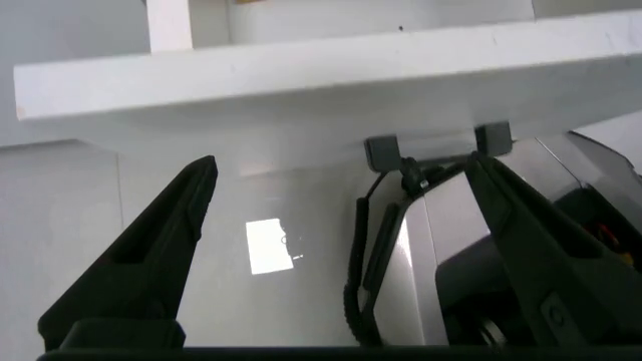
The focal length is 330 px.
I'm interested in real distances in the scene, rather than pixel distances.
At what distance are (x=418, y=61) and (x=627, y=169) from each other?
0.557 meters

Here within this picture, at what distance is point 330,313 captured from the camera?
624 mm

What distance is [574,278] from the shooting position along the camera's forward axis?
75 mm

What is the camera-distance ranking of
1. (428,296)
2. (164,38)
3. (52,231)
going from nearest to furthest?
1. (164,38)
2. (428,296)
3. (52,231)

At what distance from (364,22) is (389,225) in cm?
24.5

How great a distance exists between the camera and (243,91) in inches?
4.59

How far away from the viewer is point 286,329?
621 millimetres

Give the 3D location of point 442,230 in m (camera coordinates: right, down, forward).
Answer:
(0.159, 0.055, 0.411)

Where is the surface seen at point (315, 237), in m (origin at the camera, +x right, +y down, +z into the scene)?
(-0.003, 0.095, 0.621)

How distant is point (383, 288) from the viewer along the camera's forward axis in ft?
1.402

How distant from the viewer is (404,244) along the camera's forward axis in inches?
16.23

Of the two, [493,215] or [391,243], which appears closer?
[493,215]

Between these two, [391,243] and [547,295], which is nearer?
[547,295]

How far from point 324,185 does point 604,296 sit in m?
0.559

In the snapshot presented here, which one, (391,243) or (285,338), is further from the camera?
(285,338)

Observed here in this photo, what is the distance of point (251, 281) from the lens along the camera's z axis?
0.611 m

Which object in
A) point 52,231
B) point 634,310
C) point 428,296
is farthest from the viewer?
point 52,231

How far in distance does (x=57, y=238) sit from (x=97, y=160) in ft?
0.510

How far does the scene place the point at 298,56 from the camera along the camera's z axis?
121 millimetres

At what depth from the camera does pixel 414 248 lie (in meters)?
0.411

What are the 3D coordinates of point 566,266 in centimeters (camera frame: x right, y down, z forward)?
(6.0, 1.9, 7.7)

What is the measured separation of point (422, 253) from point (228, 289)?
14.71 inches

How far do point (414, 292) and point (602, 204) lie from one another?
0.319 m
